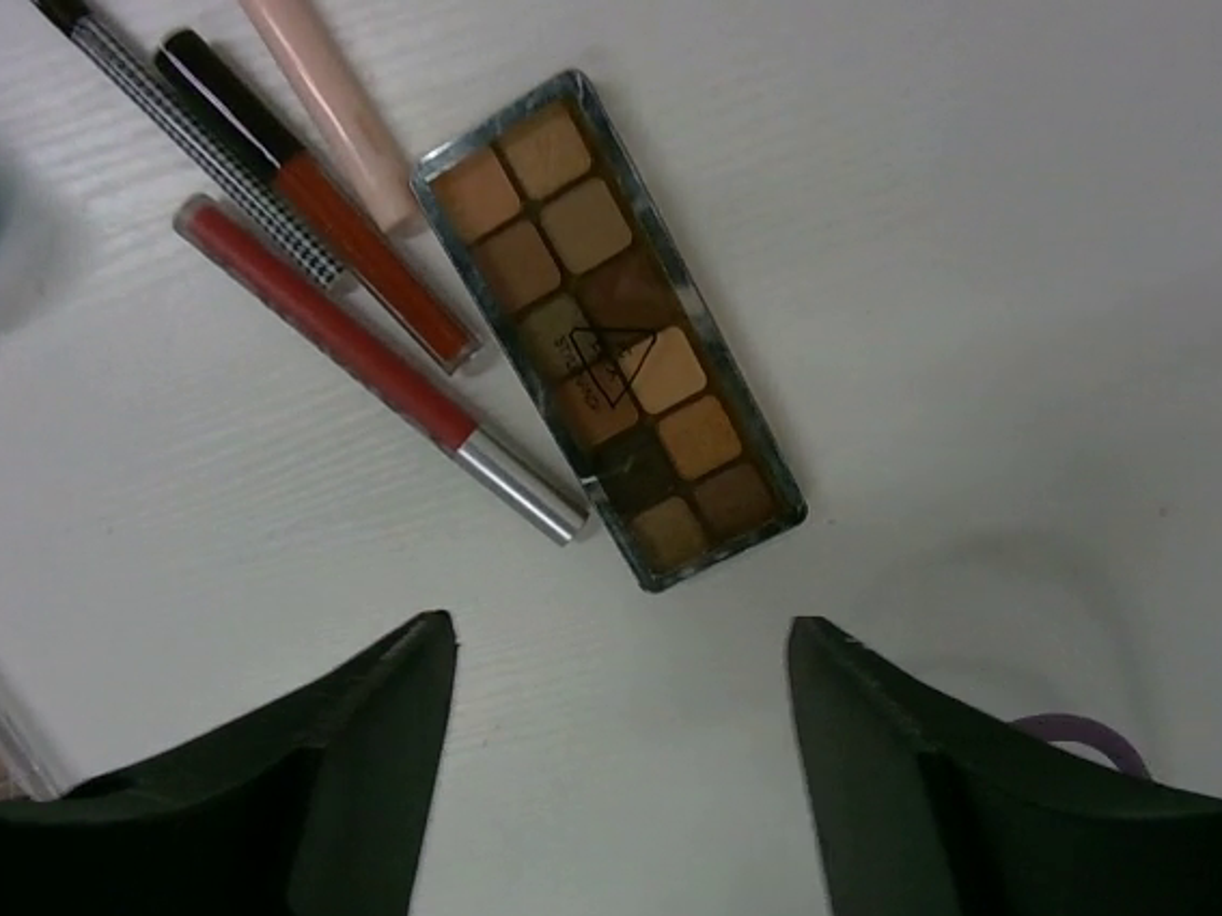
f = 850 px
**Tell me if the eyeshadow palette at (535, 203) is wider than 12 centimeters. Yes or no?**
no

**Determine the length of the eyeshadow palette at (535, 203).**
12.8 centimeters

